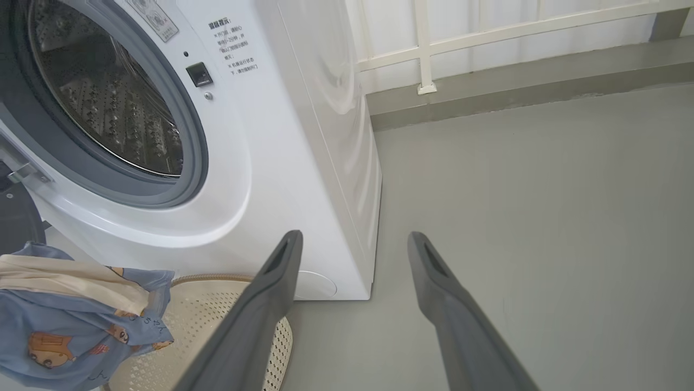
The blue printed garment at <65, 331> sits 29.4 cm from the camera.
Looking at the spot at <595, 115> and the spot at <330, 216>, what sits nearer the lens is the spot at <330, 216>.
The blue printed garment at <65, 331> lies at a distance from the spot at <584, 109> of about 125.0 cm.
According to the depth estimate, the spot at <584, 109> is 80.1 cm from the camera.
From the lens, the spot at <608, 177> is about 57.9 cm away.
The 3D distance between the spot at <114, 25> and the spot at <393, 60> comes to 87.7 cm.
